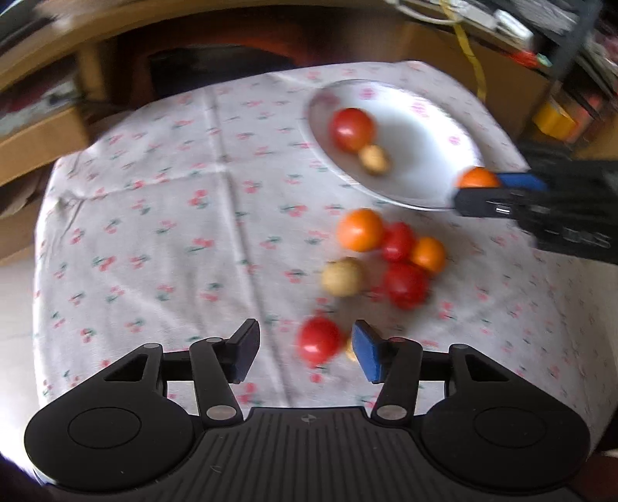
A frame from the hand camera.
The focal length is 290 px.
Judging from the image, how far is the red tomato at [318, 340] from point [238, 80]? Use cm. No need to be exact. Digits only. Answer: 31
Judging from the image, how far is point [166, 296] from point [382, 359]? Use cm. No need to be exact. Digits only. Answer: 15
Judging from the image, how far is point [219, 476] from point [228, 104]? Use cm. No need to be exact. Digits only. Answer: 32
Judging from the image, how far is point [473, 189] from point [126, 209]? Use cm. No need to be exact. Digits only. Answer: 26
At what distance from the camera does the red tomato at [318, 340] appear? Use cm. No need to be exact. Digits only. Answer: 17
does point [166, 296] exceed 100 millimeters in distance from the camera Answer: Yes
